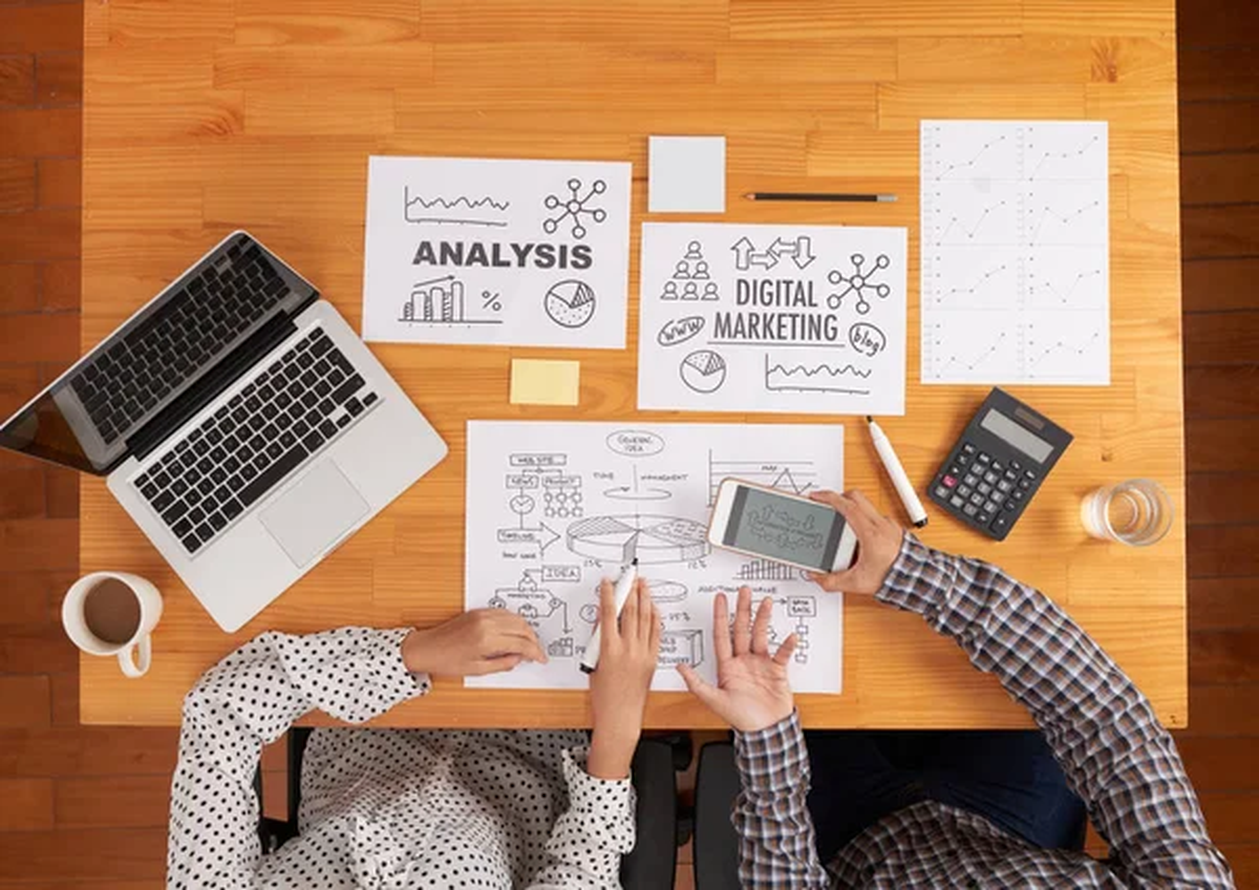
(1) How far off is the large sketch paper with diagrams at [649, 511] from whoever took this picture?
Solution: about 4.4 feet
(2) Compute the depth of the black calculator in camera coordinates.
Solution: about 4.4 feet
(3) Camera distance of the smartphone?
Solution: about 4.3 feet
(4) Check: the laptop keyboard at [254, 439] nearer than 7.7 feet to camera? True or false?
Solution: true
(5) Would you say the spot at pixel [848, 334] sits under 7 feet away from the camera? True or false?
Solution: true
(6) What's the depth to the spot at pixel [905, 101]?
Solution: about 4.5 feet
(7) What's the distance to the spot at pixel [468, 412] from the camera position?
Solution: about 4.5 feet
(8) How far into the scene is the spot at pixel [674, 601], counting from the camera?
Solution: about 4.4 feet
